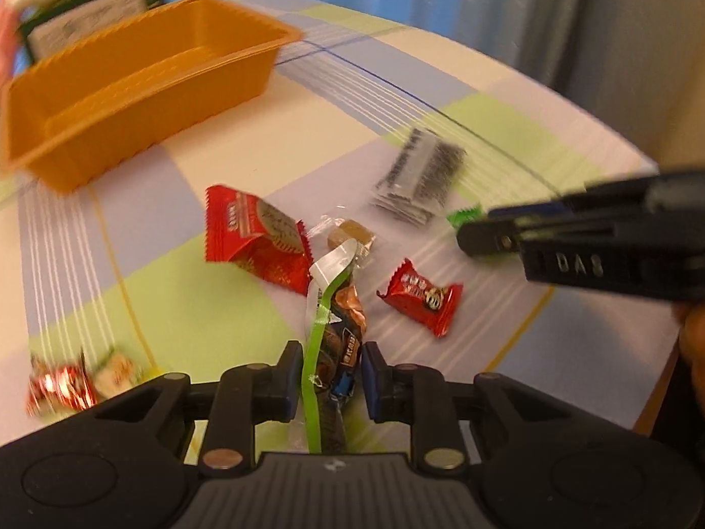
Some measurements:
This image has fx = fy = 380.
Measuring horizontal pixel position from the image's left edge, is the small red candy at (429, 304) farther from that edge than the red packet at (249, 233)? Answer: Yes.
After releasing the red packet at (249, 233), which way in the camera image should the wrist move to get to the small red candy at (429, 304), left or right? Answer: Right.
